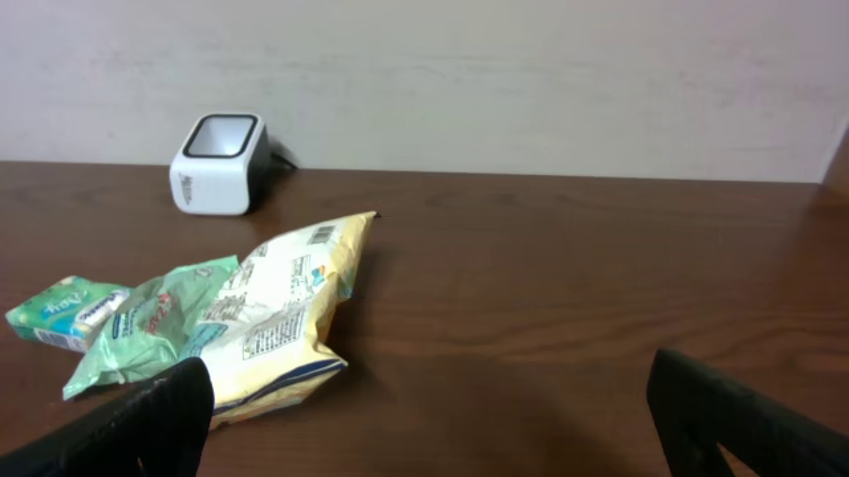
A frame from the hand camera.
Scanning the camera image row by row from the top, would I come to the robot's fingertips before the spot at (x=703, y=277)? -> nope
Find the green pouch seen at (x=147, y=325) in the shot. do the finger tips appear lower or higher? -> lower
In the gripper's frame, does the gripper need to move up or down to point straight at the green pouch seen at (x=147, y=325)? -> down
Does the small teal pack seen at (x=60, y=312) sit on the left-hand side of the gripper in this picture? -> yep
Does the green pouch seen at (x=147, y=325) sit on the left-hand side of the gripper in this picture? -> yep
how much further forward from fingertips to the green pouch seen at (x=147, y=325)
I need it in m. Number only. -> 0.160
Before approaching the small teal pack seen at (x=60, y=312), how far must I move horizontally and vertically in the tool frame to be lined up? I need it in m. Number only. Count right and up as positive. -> [-0.264, -0.108]
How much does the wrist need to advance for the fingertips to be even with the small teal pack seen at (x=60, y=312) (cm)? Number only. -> 18.6
